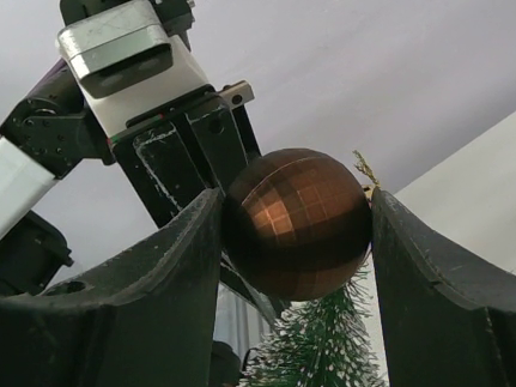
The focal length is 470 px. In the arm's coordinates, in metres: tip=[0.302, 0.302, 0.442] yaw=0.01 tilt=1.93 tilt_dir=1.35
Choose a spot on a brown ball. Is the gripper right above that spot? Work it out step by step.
Brown ball: at (295, 212)
Going straight down, the gripper lands at: (298, 199)
Gap right in the image ≈ 0.002 m
Gap up in the image ≈ -0.015 m
Image right, in the arm's axes = (cos(yaw), sin(yaw)) = (cos(0.01), sin(0.01)) = (1.000, 0.010)
Image up, in the arm's axes = (-sin(yaw), cos(yaw)) = (-0.010, 1.000)
Move = gap right * image right + gap up * image up = 0.002 * (1.000, 0.010) + (-0.015) * (-0.010, 1.000) = (0.002, -0.015) m
New position = tip + move = (0.302, 0.302) + (0.002, -0.015) = (0.304, 0.287) m
Length of the move = sqrt(0.002^2 + (-0.015)^2) = 0.015 m
Lined up (within 0.02 m)? 0.015 < 0.02, so yes
